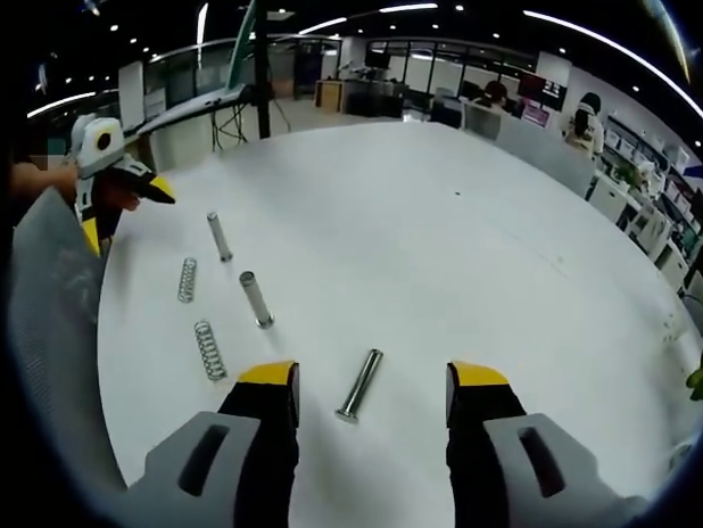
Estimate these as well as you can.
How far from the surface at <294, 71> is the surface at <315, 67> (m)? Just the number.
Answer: 0.483
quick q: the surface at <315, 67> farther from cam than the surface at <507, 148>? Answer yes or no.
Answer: yes
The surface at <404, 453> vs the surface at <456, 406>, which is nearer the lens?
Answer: surface at <456, 406>
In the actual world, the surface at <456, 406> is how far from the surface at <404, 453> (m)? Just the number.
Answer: 0.094
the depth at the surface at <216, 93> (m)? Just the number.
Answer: 0.389
